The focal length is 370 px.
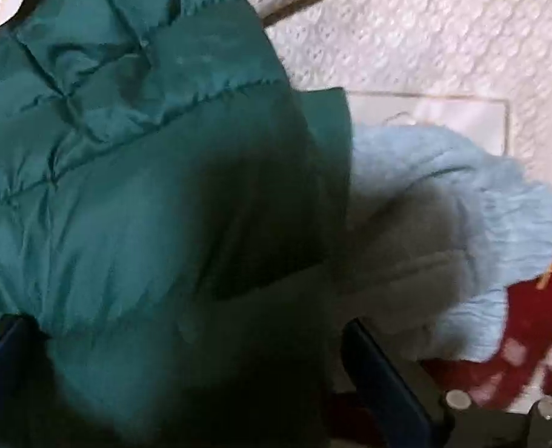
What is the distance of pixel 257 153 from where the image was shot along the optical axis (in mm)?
95

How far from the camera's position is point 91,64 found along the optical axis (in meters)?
0.108

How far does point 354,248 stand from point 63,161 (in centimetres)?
10.4

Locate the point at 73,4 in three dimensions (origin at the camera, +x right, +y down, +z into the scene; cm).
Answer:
(-6.9, -8.1, 10.4)

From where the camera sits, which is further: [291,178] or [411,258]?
[411,258]

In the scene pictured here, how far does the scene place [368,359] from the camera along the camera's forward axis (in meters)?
0.095

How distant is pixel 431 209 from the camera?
0.436ft

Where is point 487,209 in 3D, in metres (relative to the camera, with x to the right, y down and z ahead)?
(0.082, -0.004, 0.125)

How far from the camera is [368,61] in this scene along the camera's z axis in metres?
0.189

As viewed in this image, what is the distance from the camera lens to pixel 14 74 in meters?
0.110

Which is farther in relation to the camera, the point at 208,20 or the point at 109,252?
the point at 208,20

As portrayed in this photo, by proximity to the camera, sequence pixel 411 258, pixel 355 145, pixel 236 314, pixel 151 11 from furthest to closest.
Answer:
pixel 355 145 > pixel 411 258 > pixel 151 11 > pixel 236 314

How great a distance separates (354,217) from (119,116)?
0.092 m

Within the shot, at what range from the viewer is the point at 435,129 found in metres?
0.153

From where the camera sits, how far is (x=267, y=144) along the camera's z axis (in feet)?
0.315

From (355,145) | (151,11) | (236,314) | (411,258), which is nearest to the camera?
(236,314)

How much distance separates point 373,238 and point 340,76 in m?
0.102

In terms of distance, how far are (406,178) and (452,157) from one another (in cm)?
2.5

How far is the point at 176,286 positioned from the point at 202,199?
22 mm

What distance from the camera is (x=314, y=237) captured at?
98 mm

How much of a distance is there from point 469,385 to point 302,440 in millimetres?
124

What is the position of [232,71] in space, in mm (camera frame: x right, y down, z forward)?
(-11, -44, 100)

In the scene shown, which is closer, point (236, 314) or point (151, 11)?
point (236, 314)
